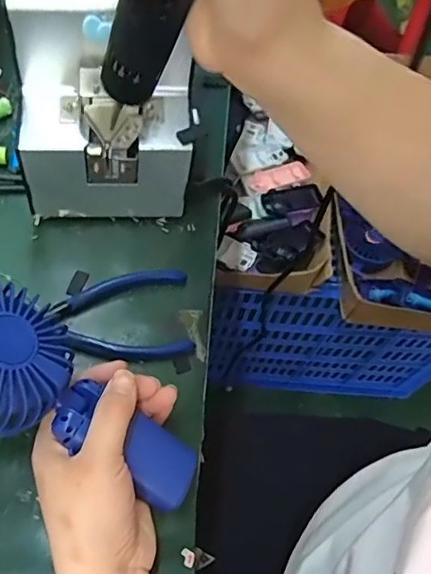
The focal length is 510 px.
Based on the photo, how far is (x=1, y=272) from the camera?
39.2 centimetres

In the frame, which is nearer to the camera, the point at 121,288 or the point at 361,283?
the point at 121,288

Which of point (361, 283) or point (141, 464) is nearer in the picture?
point (141, 464)

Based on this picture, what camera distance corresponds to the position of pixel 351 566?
12.56 inches

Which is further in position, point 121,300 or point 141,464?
point 121,300

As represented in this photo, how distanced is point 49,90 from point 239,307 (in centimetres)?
53.5

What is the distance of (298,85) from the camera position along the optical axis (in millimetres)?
273

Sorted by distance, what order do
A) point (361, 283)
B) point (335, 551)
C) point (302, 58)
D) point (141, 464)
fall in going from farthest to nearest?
point (361, 283)
point (335, 551)
point (141, 464)
point (302, 58)

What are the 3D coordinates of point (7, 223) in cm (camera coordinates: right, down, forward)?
(-17.5, -5.2, 41.6)

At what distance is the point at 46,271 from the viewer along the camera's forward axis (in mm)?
402

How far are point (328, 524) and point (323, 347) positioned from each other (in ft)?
1.98

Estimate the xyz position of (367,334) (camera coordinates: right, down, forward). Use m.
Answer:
(0.250, 0.089, 0.916)

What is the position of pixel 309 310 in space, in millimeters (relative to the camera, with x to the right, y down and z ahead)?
(145, 44, 864)

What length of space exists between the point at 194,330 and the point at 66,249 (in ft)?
0.41

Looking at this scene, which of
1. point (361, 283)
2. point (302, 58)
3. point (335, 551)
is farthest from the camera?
point (361, 283)

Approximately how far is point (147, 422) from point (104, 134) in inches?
7.91

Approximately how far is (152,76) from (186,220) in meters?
0.15

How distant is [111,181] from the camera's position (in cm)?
38.8

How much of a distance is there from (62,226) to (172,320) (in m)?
0.12

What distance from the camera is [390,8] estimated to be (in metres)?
1.77

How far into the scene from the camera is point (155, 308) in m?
0.40

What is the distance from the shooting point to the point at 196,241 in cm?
43.7

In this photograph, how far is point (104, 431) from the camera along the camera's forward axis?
10.63 inches
